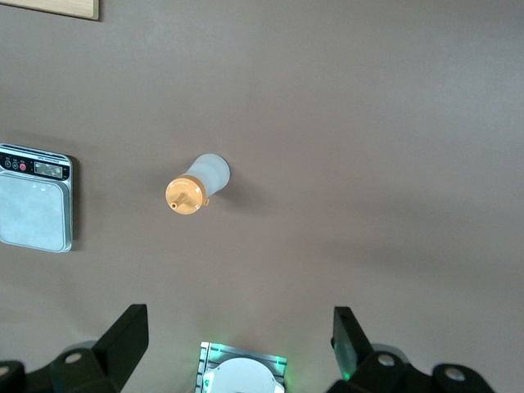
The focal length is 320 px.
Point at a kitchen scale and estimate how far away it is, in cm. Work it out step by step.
Location: (35, 176)
Edges: (36, 150), (36, 248)
Span in the image = 248 - 150 = 98 px
True span ~ 19.6 cm
Depth = focal length * true span / span in the image = 320 * 19.6 / 98 = 64.0 cm
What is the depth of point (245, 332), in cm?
69.0
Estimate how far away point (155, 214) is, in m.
0.624
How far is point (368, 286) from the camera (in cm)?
63.2
